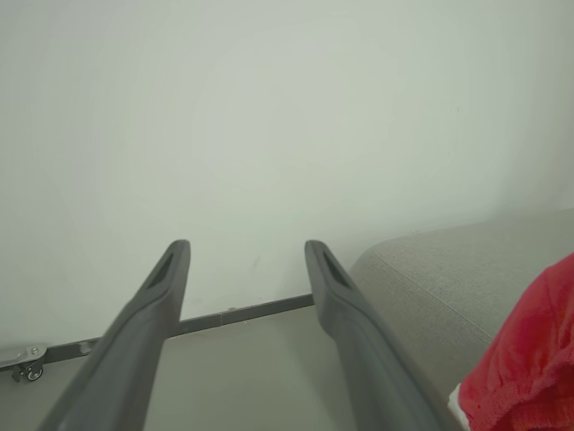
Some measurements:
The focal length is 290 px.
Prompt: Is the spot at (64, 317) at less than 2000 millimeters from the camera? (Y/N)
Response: Y

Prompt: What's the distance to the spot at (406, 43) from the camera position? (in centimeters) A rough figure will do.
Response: 75 centimeters

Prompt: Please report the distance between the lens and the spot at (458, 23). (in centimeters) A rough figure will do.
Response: 78 centimeters

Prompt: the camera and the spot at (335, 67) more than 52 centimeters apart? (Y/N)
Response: Y

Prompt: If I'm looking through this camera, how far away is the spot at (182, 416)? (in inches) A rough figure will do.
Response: 23 inches

